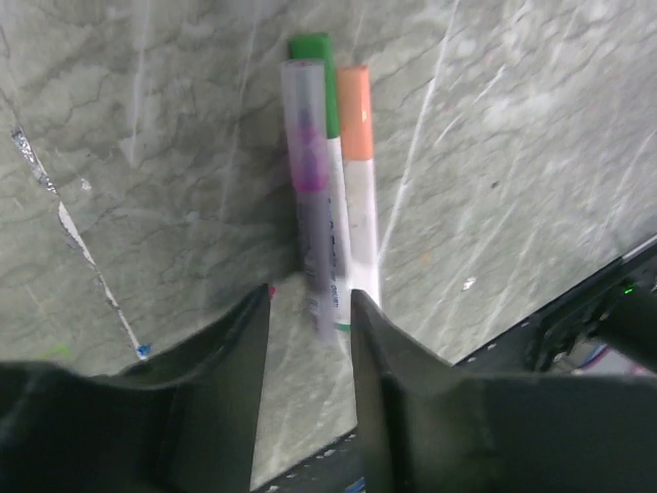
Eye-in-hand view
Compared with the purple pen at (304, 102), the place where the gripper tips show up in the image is lower.
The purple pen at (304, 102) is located 2.7 inches from the end effector's fingertips.
